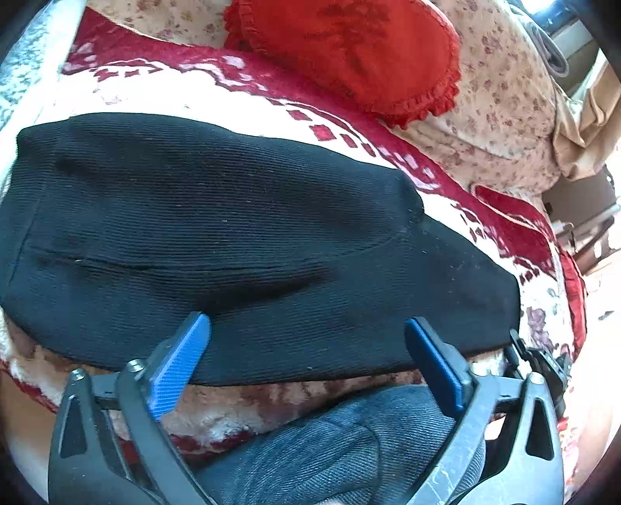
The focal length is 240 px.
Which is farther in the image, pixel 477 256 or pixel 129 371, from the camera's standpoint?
pixel 477 256

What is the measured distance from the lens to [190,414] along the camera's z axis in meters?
0.10

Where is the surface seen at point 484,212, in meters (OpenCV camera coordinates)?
(0.367, -0.087, 0.389)

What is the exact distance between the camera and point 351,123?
0.26m

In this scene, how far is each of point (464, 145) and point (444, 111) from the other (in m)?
0.14

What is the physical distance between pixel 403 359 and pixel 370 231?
0.286 ft

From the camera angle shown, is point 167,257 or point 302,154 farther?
point 302,154

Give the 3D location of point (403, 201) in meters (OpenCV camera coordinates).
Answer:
(0.073, -0.041, 0.170)

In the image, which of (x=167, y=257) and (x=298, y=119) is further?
(x=298, y=119)

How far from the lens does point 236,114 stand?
0.17m

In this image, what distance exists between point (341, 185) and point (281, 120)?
0.322 feet

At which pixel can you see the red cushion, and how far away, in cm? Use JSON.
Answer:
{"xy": [349, 54], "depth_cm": 25.1}

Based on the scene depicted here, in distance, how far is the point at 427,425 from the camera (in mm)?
91

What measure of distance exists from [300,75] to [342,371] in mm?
363

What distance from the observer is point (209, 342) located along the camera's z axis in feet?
0.33

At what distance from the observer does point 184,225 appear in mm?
105

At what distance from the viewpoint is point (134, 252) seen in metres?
0.09

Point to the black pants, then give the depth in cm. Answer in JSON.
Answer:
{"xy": [240, 240], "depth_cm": 11.5}

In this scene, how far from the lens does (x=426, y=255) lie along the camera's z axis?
17.0 centimetres
